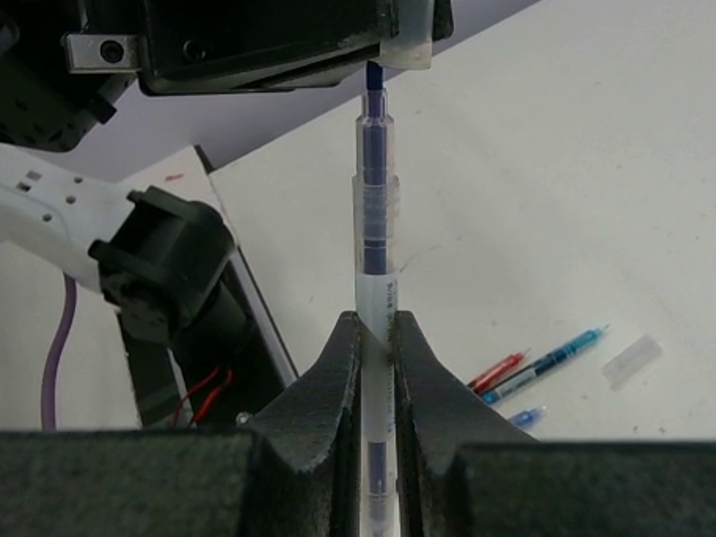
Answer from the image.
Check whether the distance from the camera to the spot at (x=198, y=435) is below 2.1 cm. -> no
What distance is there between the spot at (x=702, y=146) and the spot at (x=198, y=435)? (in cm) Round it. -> 57 cm
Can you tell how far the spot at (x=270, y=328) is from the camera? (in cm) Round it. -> 52 cm
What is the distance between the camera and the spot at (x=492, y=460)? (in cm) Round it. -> 3 cm
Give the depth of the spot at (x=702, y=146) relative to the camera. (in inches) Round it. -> 20 in
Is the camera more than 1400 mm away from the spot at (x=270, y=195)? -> no
